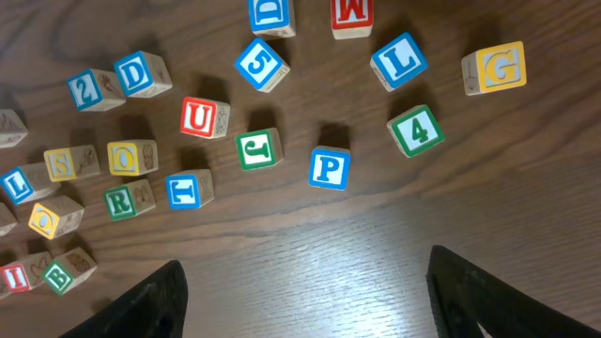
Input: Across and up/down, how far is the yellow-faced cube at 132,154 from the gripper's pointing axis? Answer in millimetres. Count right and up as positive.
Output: -149, -31
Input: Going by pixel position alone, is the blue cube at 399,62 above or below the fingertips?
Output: above
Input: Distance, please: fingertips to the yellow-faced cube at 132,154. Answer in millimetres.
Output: 235
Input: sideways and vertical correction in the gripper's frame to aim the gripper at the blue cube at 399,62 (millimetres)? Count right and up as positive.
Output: 73, 49
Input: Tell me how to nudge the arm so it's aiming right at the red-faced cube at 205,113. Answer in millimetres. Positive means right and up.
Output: -78, 7
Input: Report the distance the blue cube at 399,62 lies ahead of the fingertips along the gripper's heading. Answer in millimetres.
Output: 161
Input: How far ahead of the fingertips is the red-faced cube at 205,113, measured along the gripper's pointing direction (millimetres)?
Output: 177
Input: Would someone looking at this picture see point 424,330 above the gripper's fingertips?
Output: no
